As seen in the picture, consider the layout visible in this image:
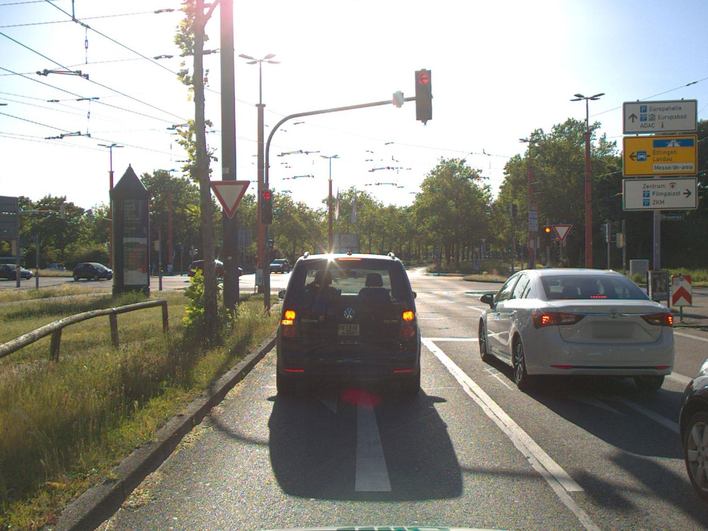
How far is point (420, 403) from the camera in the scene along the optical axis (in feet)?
26.0

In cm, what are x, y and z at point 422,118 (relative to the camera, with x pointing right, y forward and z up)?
(163, 1689, 331)

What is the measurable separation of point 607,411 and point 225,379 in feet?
14.4

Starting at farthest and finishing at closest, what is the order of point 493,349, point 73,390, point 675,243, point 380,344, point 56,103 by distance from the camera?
point 675,243 → point 56,103 → point 493,349 → point 380,344 → point 73,390

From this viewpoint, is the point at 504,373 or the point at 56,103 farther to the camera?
the point at 56,103

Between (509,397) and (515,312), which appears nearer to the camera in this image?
(509,397)

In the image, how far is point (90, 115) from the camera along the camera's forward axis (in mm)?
21742

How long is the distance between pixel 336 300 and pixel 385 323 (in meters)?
1.88

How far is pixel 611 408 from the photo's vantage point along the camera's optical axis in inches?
300

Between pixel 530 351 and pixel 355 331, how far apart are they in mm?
2230

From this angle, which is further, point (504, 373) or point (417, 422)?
point (504, 373)

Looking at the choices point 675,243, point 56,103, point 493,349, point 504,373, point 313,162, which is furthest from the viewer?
point 675,243

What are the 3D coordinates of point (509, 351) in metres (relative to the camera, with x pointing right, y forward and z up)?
(2.19, 10.08, -1.16)

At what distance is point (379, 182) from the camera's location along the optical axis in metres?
36.8

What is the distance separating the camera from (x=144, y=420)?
6150mm

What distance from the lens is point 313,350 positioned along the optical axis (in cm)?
794

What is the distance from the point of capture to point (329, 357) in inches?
317

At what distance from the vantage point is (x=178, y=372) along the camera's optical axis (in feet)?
28.4

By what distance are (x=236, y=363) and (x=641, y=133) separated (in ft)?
57.2

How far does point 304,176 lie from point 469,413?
2616 centimetres

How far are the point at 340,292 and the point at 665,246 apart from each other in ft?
227

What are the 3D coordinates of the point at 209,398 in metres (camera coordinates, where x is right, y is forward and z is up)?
(-1.51, 7.49, -1.32)

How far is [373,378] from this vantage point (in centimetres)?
821
